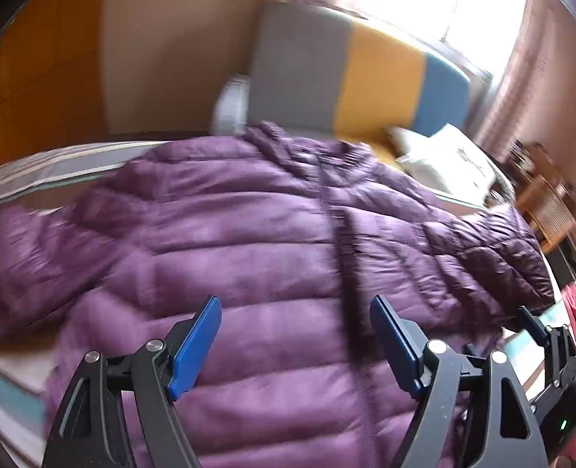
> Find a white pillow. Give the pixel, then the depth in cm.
449,160, 61.7 centimeters
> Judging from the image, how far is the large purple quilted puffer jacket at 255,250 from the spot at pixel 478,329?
~22.2 centimeters
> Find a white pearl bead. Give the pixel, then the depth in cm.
I don't see a white pearl bead.
